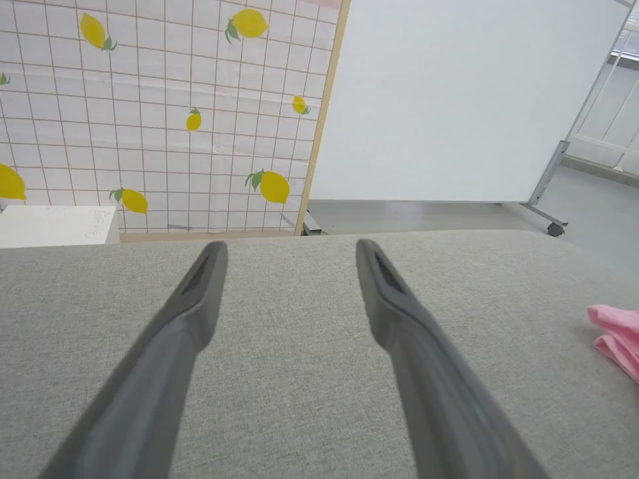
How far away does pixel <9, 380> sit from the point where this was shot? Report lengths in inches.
about 5.9 in

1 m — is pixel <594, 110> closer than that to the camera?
no

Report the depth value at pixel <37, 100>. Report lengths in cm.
about 49.9 cm

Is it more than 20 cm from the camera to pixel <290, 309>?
yes

